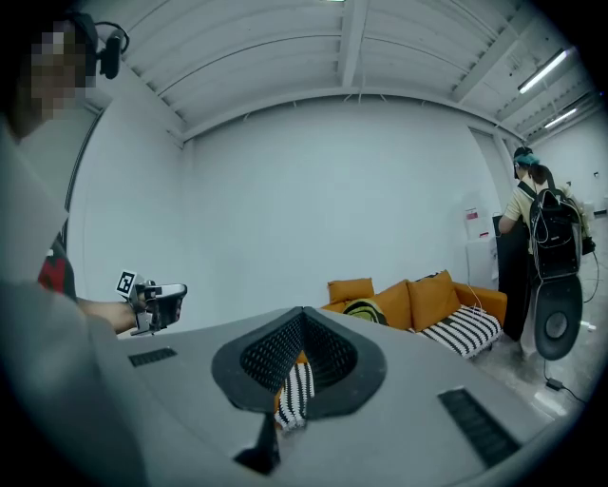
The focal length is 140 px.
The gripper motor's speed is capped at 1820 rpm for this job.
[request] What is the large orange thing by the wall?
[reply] It is a sofa with cushions.
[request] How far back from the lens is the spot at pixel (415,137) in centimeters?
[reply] 114.3cm
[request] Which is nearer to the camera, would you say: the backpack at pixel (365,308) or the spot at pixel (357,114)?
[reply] the backpack at pixel (365,308)
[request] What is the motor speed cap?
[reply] 1820 rpm
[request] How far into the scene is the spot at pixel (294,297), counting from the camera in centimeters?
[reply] 110.7cm
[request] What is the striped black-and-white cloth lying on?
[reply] On the sofa.
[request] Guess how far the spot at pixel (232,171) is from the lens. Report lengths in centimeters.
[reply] 122.1cm
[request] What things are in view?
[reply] There are two people, a sofa with cushions, a striped throw, a backpack, ceiling lights and part of a gripper.
